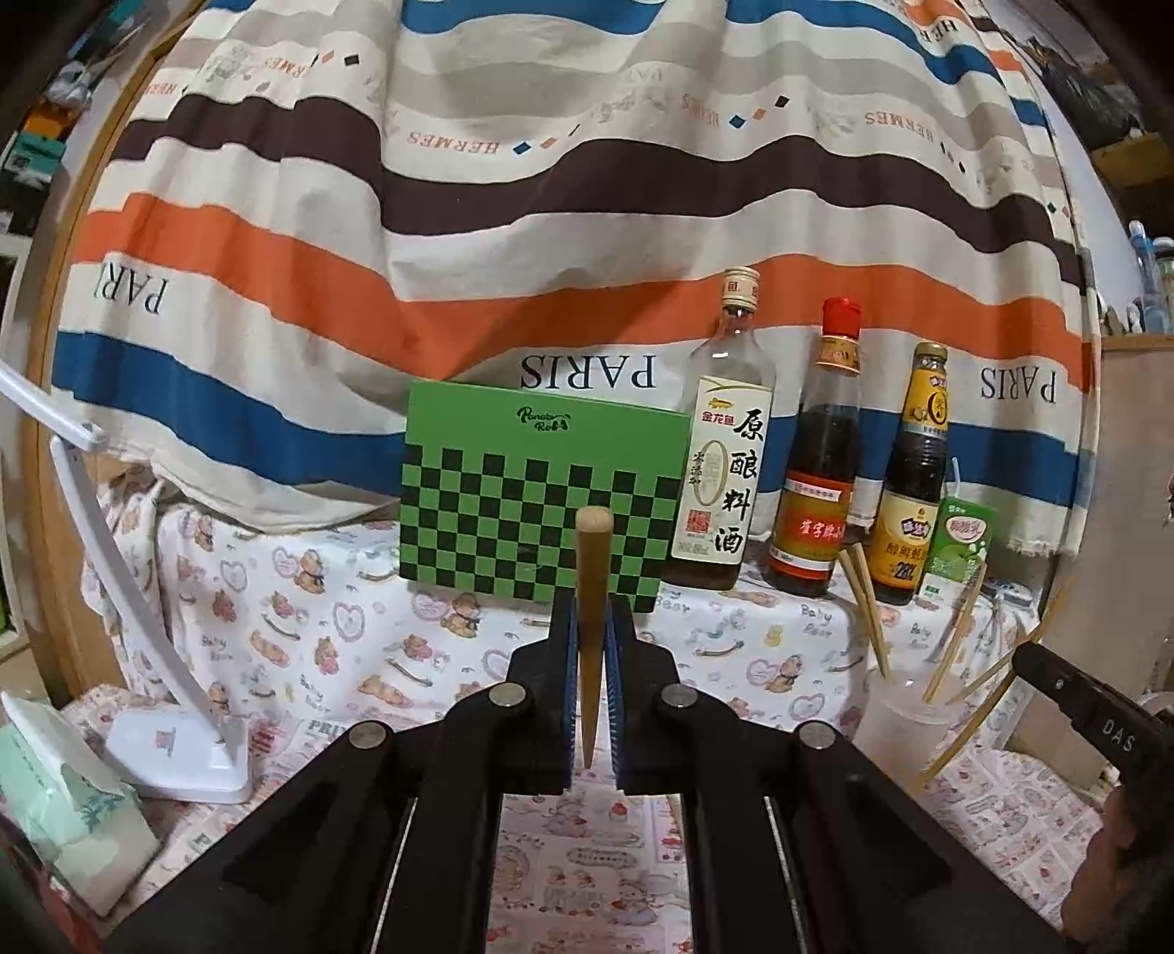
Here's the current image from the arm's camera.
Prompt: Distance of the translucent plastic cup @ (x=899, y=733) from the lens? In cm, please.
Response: 25.5cm

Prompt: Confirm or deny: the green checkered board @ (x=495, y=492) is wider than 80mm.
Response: yes

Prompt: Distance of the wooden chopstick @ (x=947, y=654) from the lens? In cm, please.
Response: 29.1cm

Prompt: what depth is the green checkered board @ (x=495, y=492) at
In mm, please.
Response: 273mm

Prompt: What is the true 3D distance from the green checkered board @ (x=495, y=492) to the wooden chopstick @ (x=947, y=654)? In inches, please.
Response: 16.2in

